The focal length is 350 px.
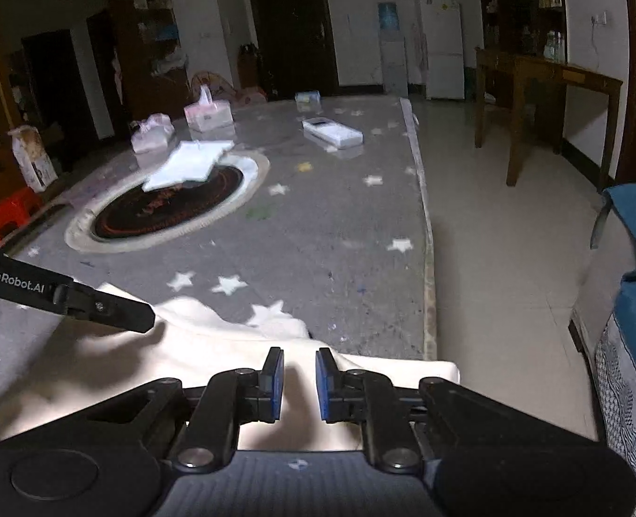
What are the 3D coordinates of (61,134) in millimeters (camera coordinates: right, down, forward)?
(-3365, -1700, 3483)

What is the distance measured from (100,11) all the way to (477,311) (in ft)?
17.516

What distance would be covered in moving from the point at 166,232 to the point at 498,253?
54.09 inches

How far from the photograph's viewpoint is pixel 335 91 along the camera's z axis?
4.452m

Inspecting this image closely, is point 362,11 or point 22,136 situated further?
point 362,11

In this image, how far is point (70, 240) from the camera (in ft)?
1.293

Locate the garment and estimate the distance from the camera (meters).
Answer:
[214,345], 0.179 meters

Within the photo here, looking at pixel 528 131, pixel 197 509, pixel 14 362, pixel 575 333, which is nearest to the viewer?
pixel 197 509

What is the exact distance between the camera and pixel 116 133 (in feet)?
13.004

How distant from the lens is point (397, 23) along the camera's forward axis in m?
3.696

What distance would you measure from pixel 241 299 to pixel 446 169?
2.158 m

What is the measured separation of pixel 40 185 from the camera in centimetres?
169.3

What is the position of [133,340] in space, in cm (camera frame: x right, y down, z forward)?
(-11.8, 5.2, 19.8)

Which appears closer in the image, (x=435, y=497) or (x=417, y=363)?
(x=435, y=497)

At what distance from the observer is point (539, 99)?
8.058ft

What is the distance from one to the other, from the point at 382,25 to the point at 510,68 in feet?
9.753

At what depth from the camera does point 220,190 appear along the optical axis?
1.468 ft

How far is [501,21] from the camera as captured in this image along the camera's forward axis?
9.676 feet
